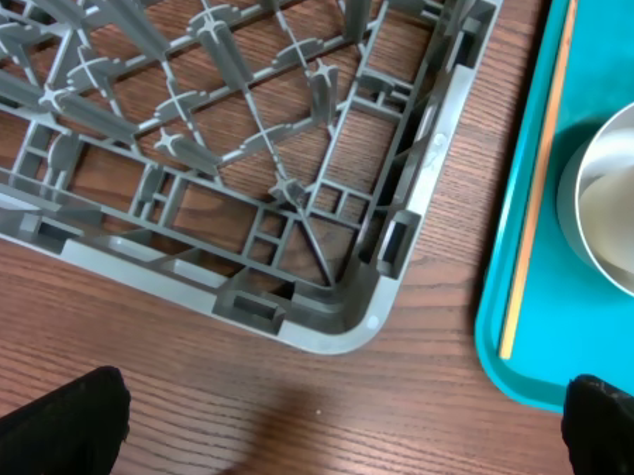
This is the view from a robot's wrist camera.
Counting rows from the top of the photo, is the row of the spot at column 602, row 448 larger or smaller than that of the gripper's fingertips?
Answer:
The row number is larger for the spot at column 602, row 448.
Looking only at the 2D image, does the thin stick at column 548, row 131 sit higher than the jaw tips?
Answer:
Yes.
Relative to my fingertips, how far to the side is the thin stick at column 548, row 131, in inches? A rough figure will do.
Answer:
5 in right or so.
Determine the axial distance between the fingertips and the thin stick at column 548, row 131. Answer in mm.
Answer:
I'd say 219 mm.
